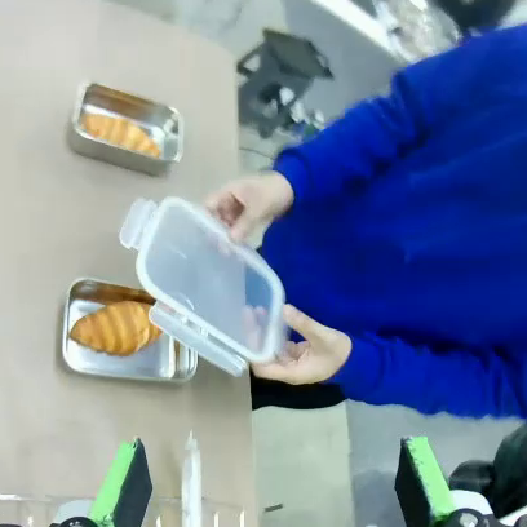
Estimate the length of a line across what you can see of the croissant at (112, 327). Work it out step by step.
True size ≈ 6.9 cm
Edges: (104, 308), (125, 355)
Size in the image = √((125 - 104)² + (355 - 308)²) = 51 px
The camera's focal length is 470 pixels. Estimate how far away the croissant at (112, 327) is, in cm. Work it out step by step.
Distance = focal length × true size / size in the image = 470 × 6.9 / 51 = 63.6 cm
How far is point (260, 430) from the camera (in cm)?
176.7
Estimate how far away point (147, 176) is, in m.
0.76
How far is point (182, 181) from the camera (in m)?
0.80
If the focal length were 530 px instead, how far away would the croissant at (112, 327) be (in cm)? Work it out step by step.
Distance = focal length × true size / size in the image = 530 × 6.9 / 51 = 71.7 cm
